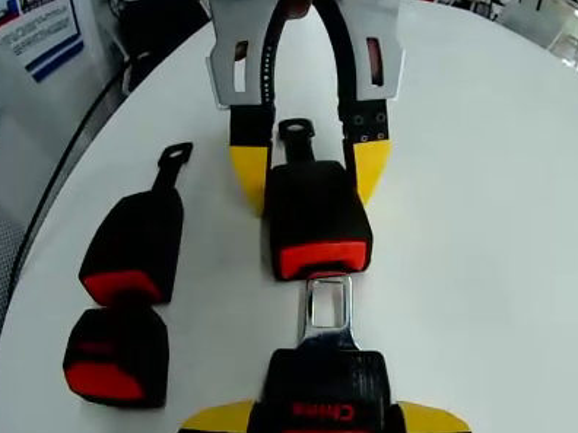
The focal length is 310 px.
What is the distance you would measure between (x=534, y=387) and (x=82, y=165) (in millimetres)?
420

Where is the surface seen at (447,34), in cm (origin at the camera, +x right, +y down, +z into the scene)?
(36.2, -45.6, 58.4)

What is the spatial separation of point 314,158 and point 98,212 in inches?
7.10

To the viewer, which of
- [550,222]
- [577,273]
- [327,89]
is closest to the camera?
[577,273]

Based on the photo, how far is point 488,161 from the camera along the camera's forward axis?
9.24 inches

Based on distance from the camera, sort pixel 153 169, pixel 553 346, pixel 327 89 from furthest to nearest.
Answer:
1. pixel 327 89
2. pixel 153 169
3. pixel 553 346

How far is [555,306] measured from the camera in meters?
0.137

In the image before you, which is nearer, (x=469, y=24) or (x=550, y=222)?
(x=550, y=222)

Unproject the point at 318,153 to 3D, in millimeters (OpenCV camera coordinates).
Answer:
(23, -50, 244)

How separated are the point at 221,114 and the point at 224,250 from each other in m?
0.175

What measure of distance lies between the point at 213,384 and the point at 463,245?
168mm

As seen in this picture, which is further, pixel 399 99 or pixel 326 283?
pixel 399 99

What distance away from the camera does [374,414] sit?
0.091 m

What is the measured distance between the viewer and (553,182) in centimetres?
21.7

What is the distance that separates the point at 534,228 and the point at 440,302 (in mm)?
115

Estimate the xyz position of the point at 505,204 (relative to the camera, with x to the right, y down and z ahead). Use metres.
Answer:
(0.166, -0.014, 0.198)

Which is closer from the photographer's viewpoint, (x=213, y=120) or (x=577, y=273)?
(x=577, y=273)

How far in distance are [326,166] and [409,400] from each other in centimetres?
14.0

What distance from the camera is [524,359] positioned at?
0.120 m

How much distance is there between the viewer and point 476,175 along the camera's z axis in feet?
0.725

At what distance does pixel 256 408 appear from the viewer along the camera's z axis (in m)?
0.090

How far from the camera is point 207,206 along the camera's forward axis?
8.36 inches

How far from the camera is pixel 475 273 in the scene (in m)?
0.161
